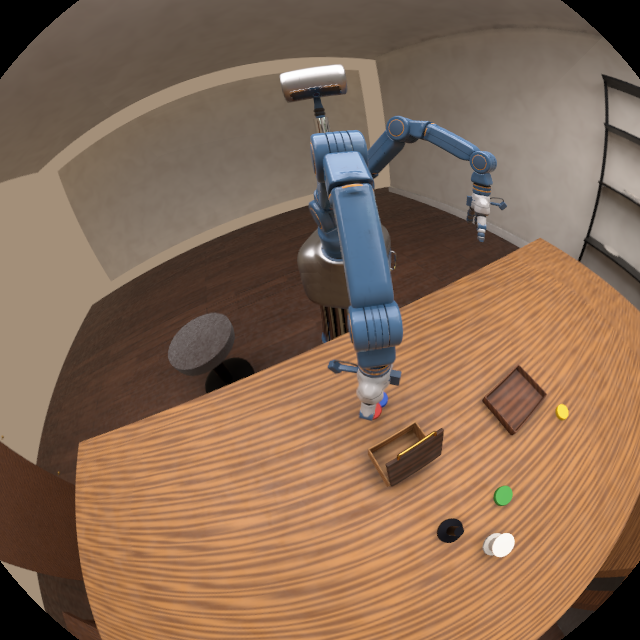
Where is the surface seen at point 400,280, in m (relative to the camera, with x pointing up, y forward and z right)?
(0.405, 2.359, 0.824)

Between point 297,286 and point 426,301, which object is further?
point 297,286

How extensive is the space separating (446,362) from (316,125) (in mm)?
852

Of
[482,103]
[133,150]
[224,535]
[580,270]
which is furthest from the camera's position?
[133,150]

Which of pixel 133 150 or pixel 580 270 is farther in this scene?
pixel 133 150

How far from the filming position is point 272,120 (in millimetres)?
3982

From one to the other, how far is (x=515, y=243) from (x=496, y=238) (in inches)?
12.24

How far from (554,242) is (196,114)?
21.725 ft

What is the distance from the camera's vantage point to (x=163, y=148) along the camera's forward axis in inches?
133.70

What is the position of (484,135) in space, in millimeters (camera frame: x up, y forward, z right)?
(2622, 2142, 2338)

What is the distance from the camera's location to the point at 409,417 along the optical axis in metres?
0.52

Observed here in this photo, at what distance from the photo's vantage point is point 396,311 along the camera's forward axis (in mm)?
313

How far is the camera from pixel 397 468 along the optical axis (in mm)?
344

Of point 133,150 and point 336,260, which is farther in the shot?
point 133,150

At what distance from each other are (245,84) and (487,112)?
463.3 centimetres

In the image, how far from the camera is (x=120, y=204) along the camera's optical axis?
3613mm

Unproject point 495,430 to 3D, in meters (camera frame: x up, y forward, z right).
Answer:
(-0.266, 0.431, 0.422)

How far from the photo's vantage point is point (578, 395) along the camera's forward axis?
1.284 feet

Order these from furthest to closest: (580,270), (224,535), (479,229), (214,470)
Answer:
(580,270) > (479,229) > (214,470) > (224,535)

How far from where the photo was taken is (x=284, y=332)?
2096mm

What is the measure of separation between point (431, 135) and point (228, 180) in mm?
5265

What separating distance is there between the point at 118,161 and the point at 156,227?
74.56 inches

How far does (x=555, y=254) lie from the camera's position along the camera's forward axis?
878 millimetres
